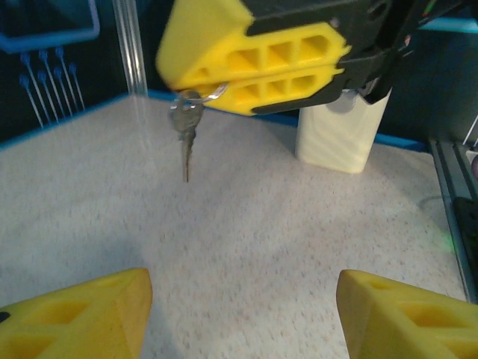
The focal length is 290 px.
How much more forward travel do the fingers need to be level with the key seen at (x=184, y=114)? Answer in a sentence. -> The forward offset of the key seen at (x=184, y=114) from the gripper's fingertips along the approach axis is 3.7 centimeters.
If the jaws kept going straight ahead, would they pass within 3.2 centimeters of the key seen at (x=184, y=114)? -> no
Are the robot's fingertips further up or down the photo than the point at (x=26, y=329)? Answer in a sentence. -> The robot's fingertips are further up in the photo.
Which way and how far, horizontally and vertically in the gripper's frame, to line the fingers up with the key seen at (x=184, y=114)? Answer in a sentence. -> Move the gripper 2.2 centimeters to the left and 4.6 centimeters up.
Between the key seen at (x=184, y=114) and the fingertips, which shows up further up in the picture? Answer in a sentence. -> In the picture, the key seen at (x=184, y=114) appears further up.
